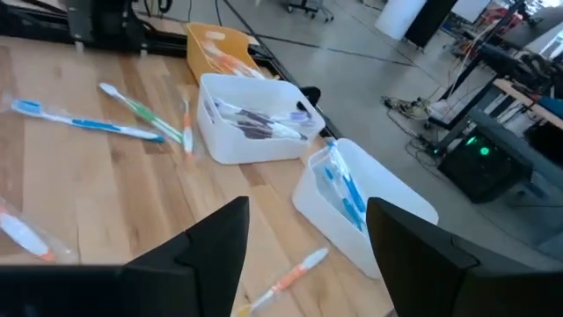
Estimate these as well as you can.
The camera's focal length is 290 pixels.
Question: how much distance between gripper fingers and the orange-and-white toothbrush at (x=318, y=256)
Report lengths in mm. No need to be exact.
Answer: About 307 mm straight-line.

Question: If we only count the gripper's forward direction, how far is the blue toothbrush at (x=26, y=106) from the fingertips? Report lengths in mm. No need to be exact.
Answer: About 272 mm along the axis.

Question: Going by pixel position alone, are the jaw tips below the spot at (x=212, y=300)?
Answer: No.

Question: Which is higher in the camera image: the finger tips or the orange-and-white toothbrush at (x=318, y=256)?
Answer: The finger tips are higher in the camera image.

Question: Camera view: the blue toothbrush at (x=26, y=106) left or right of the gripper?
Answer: Confirmed: left.

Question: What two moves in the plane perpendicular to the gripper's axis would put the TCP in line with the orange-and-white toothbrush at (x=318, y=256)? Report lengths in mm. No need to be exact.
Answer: You'd move 39 mm to the right and 206 mm down.

